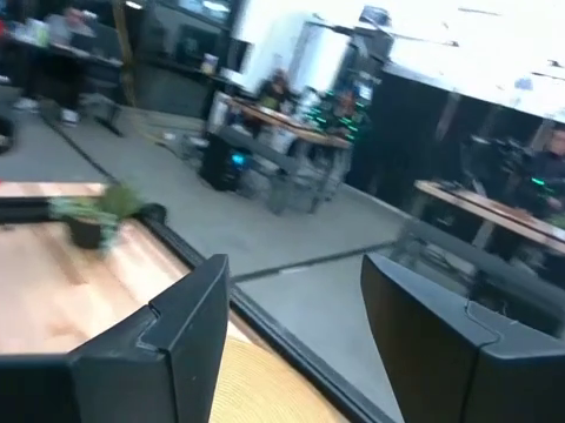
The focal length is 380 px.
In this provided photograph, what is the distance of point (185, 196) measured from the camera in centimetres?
331.1

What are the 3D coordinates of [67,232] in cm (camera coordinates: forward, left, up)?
(64.5, 37.2, -3.6)

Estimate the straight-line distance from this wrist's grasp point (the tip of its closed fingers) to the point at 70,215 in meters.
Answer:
0.63

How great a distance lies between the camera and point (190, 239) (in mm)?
2625

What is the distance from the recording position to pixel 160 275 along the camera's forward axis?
2.178 ft

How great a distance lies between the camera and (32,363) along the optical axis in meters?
0.03

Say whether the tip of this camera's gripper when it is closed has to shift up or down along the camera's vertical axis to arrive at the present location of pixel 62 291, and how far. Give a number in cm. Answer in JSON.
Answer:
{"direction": "down", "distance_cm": 9.9}

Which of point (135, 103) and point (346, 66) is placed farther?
point (135, 103)

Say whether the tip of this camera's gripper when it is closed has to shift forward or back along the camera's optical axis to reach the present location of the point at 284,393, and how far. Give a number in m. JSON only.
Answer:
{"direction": "forward", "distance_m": 0.401}

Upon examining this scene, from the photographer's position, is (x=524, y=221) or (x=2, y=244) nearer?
(x=2, y=244)

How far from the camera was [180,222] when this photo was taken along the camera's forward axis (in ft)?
9.21

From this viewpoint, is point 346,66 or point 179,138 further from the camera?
point 179,138

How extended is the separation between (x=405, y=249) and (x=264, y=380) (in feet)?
9.32

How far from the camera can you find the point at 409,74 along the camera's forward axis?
15.844ft

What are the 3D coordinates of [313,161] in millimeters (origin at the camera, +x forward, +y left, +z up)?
(3742, -297, 487)

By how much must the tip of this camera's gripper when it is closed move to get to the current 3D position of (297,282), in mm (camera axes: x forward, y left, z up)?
(2471, -88, -458)

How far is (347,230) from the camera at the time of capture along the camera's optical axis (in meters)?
3.92

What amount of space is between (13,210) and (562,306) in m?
2.76

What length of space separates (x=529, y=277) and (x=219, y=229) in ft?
7.04

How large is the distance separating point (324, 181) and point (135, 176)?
1784 mm

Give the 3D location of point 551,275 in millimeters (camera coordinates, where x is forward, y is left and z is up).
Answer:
(2568, -1763, -421)

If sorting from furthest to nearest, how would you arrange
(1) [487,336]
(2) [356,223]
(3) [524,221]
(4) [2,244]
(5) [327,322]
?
(2) [356,223]
(3) [524,221]
(5) [327,322]
(4) [2,244]
(1) [487,336]

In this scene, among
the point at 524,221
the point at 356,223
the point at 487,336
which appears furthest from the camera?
the point at 356,223

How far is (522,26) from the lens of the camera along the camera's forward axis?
385.2 centimetres

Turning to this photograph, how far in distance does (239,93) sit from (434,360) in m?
4.08

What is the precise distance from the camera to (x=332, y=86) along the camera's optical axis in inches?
178.39

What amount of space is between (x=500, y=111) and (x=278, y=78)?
2439 millimetres
